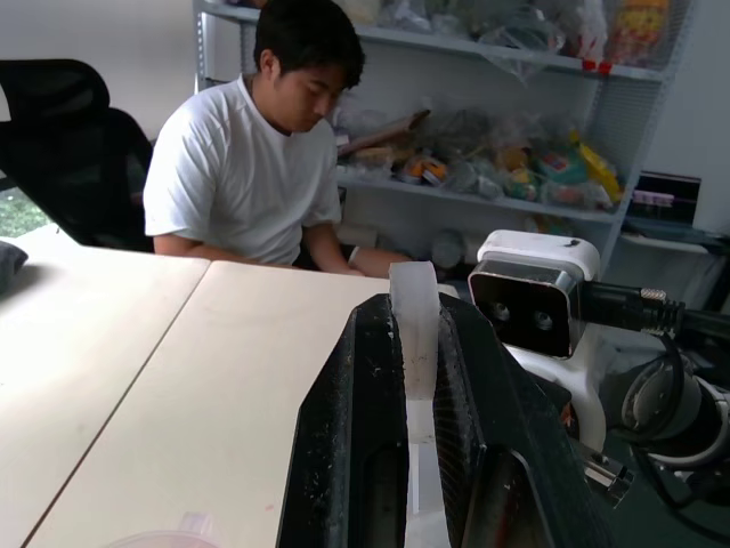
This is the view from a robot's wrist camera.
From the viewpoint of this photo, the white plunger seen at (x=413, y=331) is 8.9 centimeters away.
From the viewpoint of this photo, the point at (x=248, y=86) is 92.3 centimeters away.
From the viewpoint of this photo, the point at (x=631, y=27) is 141.2 centimeters away.
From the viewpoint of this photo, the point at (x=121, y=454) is 35.4 centimeters away.
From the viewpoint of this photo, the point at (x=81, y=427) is 37.2 centimeters away.
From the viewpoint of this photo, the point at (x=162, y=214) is 87.8 centimeters away.
